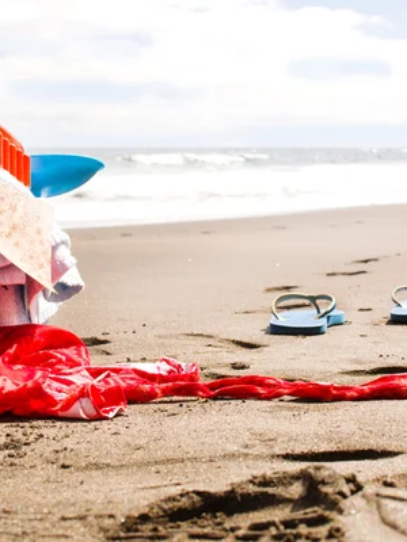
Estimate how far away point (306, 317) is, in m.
3.916
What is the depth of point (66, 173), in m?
4.102
